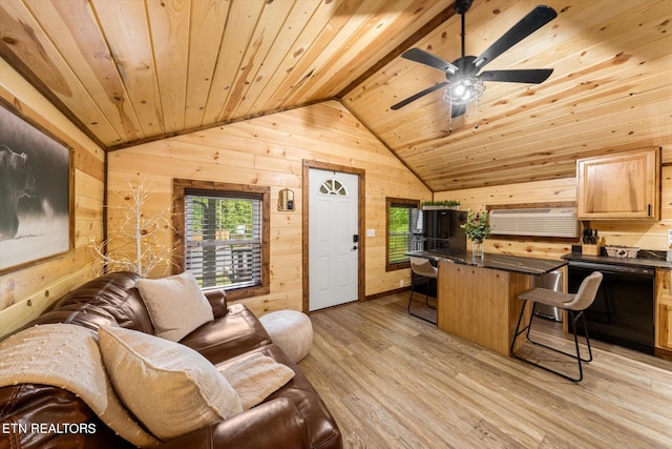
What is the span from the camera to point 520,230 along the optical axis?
13.1 ft

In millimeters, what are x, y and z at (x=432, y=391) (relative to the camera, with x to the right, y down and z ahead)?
(766, 1331, 2047)

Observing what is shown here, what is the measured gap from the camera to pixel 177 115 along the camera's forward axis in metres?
2.35

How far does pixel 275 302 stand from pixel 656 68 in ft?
14.4

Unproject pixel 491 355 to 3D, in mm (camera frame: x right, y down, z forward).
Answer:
(1551, 1306, 2555)

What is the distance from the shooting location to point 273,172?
340 cm

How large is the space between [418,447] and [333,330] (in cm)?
169

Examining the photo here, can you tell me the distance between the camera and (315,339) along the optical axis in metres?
2.93

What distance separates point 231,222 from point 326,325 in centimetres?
178

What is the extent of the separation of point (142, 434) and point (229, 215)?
2.57m

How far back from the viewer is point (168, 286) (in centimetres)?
196

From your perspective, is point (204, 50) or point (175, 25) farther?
point (204, 50)

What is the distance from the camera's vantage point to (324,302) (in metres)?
3.88

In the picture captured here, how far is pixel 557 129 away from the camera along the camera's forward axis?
298cm

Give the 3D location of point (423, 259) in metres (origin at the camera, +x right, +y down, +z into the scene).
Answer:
(1.18, 0.47, 3.46)

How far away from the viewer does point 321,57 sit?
7.27 feet

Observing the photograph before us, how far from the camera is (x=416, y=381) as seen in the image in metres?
2.18

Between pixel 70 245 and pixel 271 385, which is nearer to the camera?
pixel 271 385

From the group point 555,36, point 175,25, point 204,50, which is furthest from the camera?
point 555,36

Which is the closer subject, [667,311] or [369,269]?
[667,311]

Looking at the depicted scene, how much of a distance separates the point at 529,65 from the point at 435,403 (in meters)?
3.08

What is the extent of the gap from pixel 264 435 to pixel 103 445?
0.46m

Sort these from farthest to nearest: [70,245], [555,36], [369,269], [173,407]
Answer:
[369,269]
[555,36]
[70,245]
[173,407]
